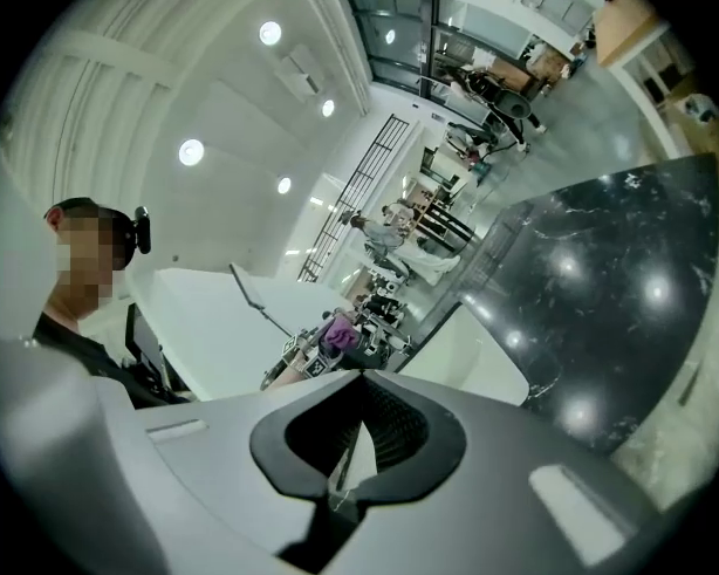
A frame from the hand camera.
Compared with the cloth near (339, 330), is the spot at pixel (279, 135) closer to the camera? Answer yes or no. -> no
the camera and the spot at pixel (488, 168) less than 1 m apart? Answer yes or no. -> no
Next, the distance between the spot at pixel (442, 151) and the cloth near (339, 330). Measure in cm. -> 635.5 cm
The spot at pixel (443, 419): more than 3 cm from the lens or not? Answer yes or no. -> yes
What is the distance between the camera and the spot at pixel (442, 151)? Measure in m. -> 4.364 m
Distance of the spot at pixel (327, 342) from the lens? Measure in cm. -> 46.2 cm
